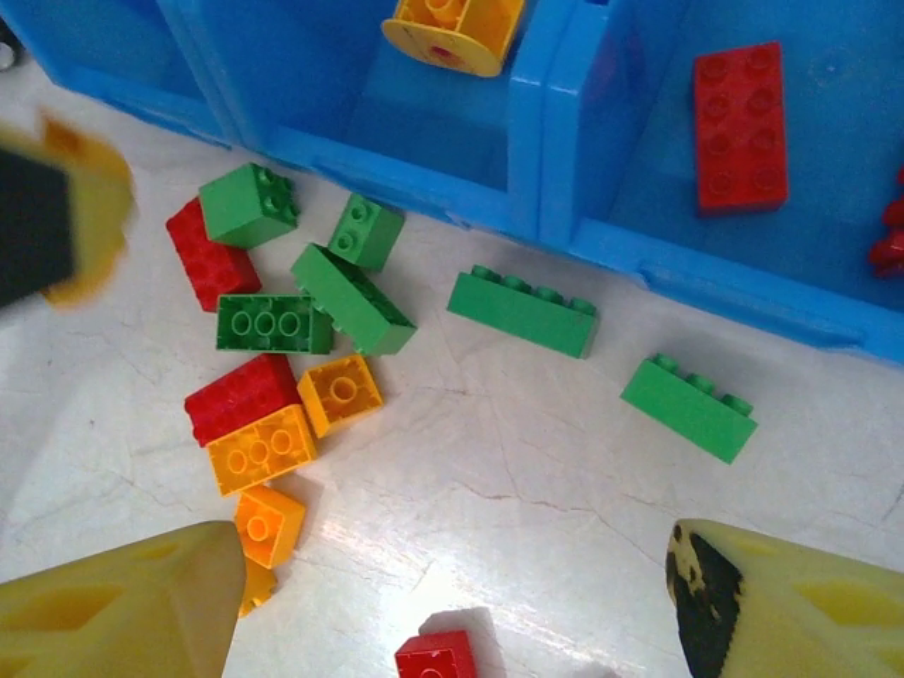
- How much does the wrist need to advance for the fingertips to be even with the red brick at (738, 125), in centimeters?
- 17.1cm.
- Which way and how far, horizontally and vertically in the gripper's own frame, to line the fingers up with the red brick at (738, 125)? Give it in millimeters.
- Right 116mm, up 53mm.
